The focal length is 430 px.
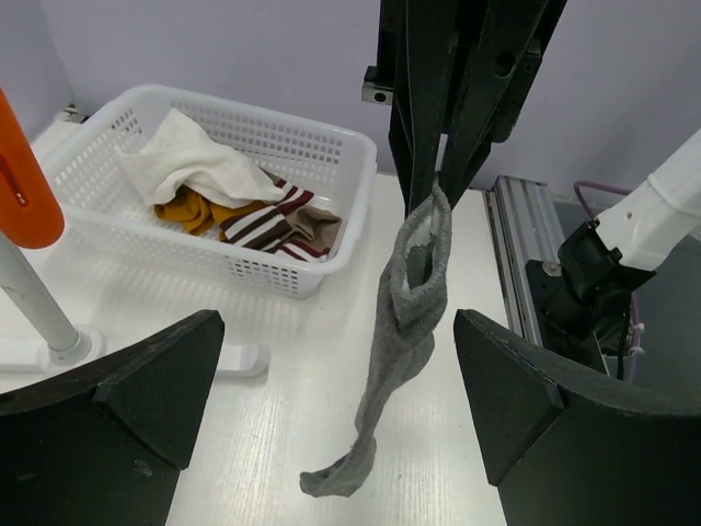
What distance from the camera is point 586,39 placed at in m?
0.576

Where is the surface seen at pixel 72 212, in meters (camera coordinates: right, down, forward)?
(-0.279, -0.057, 0.422)

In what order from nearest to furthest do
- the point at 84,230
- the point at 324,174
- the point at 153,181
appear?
the point at 84,230 → the point at 153,181 → the point at 324,174

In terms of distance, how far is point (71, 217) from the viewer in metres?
0.423

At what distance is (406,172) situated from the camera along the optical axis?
0.200m

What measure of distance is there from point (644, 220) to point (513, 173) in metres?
0.363

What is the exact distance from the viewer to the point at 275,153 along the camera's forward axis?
62.1 cm

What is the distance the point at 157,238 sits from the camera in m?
0.423

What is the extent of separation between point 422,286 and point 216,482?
333mm

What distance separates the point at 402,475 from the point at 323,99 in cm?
54.5

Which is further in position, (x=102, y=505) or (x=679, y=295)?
(x=679, y=295)

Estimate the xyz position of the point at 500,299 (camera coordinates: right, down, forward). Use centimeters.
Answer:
(19.7, 4.1, 57.7)

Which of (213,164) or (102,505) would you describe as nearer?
(102,505)

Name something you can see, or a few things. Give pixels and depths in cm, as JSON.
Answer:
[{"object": "brown striped sock", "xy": [264, 225], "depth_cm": 54.5}, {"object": "white sock", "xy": [187, 164], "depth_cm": 53.7}, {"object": "mustard sock", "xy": [187, 209], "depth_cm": 54.9}, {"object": "white perforated basket", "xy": [264, 269], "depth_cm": 45.6}]

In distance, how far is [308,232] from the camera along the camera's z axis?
54.6 centimetres

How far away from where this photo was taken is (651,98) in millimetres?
626

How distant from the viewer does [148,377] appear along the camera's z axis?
0.097 meters

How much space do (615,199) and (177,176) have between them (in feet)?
2.365
